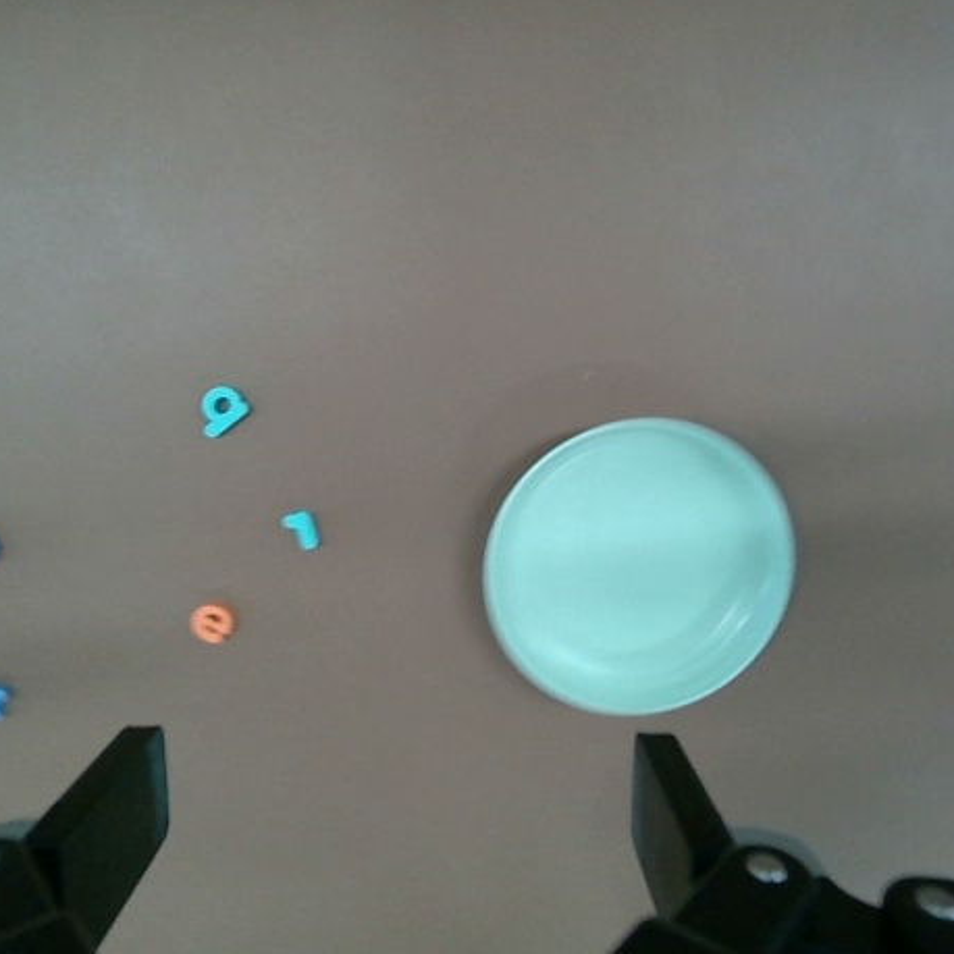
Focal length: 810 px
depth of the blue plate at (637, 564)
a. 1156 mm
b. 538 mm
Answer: b. 538 mm
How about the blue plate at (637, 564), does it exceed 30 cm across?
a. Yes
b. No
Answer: b. No
